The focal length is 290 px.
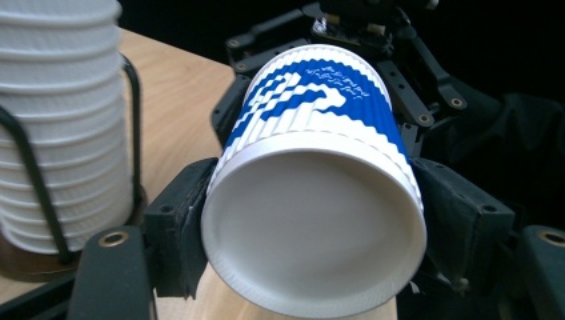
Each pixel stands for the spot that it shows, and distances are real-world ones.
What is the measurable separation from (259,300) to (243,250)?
0.053ft

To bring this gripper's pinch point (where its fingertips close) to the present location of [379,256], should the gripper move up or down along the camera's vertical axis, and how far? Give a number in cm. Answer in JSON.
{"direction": "down", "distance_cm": 1.8}

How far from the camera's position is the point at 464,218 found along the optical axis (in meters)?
0.07

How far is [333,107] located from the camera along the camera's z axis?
72 mm

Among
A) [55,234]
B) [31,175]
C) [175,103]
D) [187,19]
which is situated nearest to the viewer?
[31,175]

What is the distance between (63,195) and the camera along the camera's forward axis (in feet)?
0.54

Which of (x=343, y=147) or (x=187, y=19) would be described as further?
(x=187, y=19)

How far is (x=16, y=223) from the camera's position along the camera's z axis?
173 millimetres

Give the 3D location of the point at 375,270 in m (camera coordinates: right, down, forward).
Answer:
(0.024, 0.029, 0.077)

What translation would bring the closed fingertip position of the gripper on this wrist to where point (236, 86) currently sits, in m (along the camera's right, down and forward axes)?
(-0.035, -0.047, 0.042)

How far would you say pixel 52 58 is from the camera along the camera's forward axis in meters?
0.12

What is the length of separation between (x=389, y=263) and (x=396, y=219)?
0.046 feet

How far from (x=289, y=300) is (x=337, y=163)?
0.04 metres

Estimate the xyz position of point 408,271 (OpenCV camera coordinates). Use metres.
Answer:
(0.032, 0.028, 0.073)

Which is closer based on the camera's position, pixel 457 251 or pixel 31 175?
pixel 457 251

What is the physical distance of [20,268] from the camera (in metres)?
0.18

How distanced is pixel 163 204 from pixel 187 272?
0.02 metres

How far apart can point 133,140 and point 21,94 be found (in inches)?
3.13

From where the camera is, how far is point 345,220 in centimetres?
7.2

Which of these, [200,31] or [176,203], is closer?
[176,203]

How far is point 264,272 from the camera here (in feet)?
0.27

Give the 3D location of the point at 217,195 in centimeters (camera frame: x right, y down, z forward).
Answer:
(-1.6, 0.8, 7.0)

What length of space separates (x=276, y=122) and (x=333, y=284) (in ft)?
0.16

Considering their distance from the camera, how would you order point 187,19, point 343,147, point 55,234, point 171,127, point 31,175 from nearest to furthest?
1. point 343,147
2. point 31,175
3. point 55,234
4. point 171,127
5. point 187,19

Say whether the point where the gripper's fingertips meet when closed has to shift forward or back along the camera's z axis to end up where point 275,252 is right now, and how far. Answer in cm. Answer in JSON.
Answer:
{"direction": "back", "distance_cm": 3.5}

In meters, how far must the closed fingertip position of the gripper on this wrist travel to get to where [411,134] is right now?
0.06

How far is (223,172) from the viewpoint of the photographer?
0.07 m
